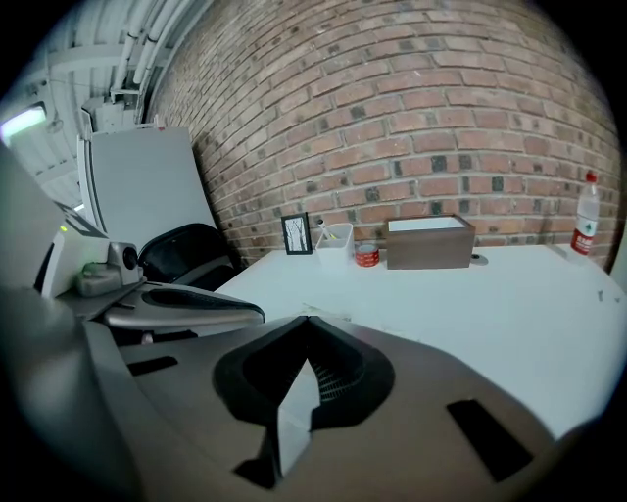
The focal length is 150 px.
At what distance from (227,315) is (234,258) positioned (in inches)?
30.58

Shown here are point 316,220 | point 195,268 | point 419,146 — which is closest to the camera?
point 419,146

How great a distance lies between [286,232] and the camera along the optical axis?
0.558 m

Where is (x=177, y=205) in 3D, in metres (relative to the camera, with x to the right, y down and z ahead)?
(-0.607, -0.187, 0.520)

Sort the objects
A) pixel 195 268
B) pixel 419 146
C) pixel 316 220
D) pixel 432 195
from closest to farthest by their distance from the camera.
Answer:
1. pixel 419 146
2. pixel 432 195
3. pixel 316 220
4. pixel 195 268

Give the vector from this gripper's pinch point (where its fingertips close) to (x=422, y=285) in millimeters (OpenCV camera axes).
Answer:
(231, 26, 145)

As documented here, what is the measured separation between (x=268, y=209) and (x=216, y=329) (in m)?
0.558

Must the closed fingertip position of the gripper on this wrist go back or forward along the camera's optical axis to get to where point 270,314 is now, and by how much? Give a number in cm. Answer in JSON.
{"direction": "forward", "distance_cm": 19.5}

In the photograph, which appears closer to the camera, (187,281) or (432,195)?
(432,195)

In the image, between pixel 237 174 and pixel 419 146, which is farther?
pixel 237 174

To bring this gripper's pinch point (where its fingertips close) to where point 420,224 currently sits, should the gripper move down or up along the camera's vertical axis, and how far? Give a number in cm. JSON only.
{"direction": "up", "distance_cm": 11.1}

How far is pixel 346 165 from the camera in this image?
1.266ft

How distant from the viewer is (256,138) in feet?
1.522

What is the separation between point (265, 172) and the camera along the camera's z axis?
0.514m

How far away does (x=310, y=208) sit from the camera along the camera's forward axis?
1.637 feet

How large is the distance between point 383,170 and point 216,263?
0.791 metres

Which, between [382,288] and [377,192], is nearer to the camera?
[382,288]

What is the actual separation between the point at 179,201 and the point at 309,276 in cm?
67.3

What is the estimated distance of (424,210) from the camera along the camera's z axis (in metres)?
0.340

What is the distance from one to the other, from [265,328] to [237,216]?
0.731m

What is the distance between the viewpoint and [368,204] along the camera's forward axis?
0.407 m

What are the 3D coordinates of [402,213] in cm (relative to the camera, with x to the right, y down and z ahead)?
(25.4, -9.4, 37.3)

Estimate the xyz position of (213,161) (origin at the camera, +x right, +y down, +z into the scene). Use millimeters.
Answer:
(-506, -438, 613)

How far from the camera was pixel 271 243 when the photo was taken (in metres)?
0.660

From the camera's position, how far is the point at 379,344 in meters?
0.063

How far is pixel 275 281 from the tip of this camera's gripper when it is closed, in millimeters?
334

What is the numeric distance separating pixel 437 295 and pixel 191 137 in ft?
4.196
